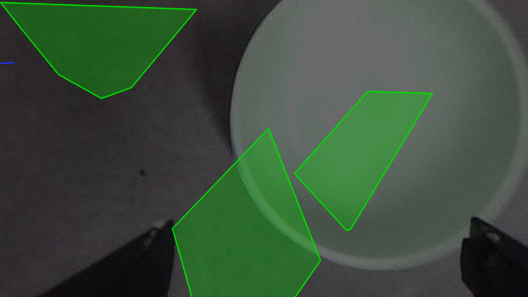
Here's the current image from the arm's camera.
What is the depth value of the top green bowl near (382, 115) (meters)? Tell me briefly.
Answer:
About 0.346 meters from the camera.
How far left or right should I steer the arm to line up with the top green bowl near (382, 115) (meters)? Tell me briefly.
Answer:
I'd say 0.037 meters right.
